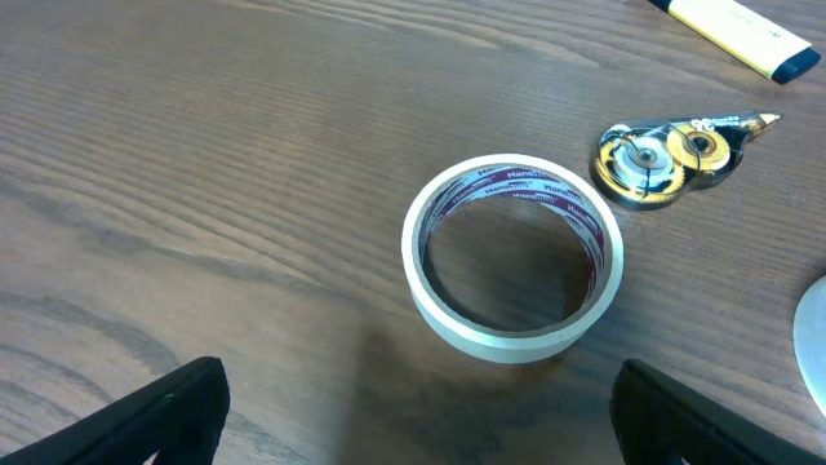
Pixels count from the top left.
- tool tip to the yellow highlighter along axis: 18.2 cm
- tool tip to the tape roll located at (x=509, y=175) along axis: 11.9 cm
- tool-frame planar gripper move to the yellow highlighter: 19.5 cm to the right / 6.4 cm up
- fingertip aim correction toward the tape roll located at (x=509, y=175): 4.4 cm to the right / 1.0 cm up
